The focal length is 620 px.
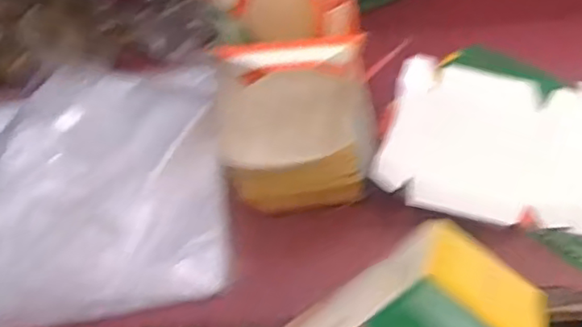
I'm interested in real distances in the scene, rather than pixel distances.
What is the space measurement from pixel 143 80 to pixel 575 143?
45.9 cm

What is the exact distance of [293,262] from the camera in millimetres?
577

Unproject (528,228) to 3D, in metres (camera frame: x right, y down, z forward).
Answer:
(0.205, 0.056, 0.506)

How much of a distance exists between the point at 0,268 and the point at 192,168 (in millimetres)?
185

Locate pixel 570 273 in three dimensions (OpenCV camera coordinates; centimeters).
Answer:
(23.2, 9.2, 48.1)

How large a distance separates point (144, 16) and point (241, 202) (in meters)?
0.31

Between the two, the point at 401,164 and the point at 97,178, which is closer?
the point at 401,164

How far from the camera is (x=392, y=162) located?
21.46 inches

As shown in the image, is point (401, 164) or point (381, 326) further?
point (401, 164)

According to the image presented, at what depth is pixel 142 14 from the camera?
769 mm

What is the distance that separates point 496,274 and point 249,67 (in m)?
0.22

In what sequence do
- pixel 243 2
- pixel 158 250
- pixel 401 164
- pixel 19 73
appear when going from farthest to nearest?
1. pixel 19 73
2. pixel 158 250
3. pixel 401 164
4. pixel 243 2

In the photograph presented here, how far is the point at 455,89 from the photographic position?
59.6 centimetres

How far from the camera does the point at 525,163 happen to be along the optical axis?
1.809ft

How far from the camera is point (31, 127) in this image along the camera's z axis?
0.71 m

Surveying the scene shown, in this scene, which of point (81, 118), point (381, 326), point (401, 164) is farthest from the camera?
point (81, 118)

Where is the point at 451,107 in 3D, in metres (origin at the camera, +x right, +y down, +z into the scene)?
(0.156, -0.055, 0.584)

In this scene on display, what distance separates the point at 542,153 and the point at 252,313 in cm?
31.0

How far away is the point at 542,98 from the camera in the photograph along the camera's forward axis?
582mm

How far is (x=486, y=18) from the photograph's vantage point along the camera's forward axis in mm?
724

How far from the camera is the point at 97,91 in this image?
2.335ft

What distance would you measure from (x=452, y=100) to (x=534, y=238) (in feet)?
0.53

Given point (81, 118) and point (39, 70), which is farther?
point (39, 70)
